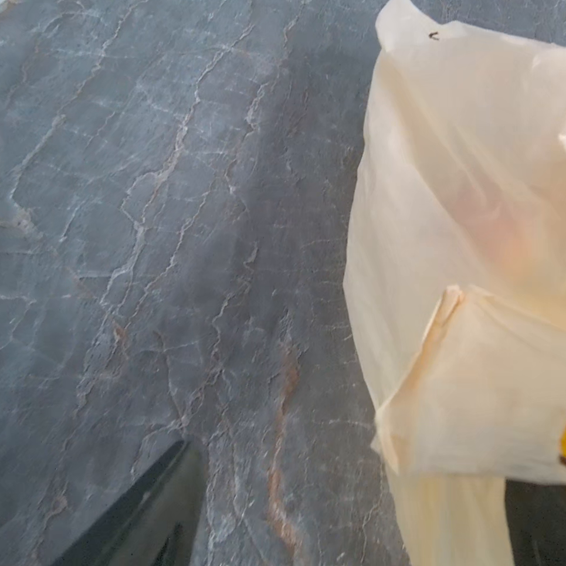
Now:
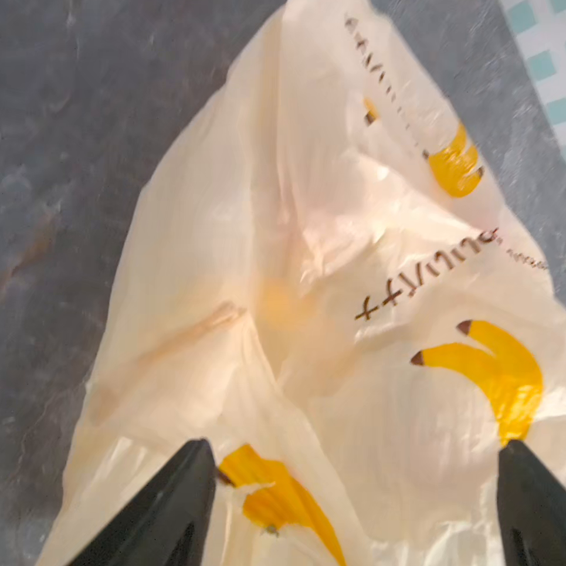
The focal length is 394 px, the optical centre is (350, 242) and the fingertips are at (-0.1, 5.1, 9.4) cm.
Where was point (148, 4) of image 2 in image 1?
[274, 144]
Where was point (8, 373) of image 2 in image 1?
[320, 508]
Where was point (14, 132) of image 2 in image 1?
[234, 293]
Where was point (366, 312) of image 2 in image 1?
out of view
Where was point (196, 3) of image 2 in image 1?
[304, 121]
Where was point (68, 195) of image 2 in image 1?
[291, 322]
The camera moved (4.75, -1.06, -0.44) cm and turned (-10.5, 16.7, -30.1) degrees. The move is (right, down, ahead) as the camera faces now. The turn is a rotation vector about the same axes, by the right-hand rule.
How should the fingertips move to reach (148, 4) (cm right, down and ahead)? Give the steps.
Match in image 1: (274, 144)
Lens distortion: small
With the camera's turn undone = (274, 144) rotated by (10.5, -16.7, 30.1) degrees = (232, -9)
Parallax in x = 232 − 148 = 84 px
Pixels from centre = 232 − 350 = -118 px
Depth = (focal length × move right − pixels from centre × move ahead) / parallax = (394 × 4.75 − (-118) × (-0.44)) / 84 = (1871.5 − 51.92) / 84 = 1819.58 / 84 = 21.7 cm
Right of the camera ≈ -11.2 cm
Down from the camera ≈ -12.3 cm
Offset = (right, down, depth) − fingertips = (-11.2, -12.3, 21.7) − (-0.1, 5.1, 9.4) = (-11.1, -17.4, 12.3) cm
If I closed now, would that point be between the fingertips? no
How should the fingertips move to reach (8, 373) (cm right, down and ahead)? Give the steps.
Match in image 1: (320, 508)
Lens distortion: small, but non-square pixels can throw off triangulation
Estimated depth ≈ 18.4 cm
Right of the camera ≈ -16.0 cm
Down from the camera ≈ 5.8 cm
Offset = (right, down, depth) − fingertips = (-16.0, 5.8, 18.4) − (-0.1, 5.1, 9.4) = (-15.9, 0.7, 9.0) cm
If I closed now, would that point be between the fingertips? no
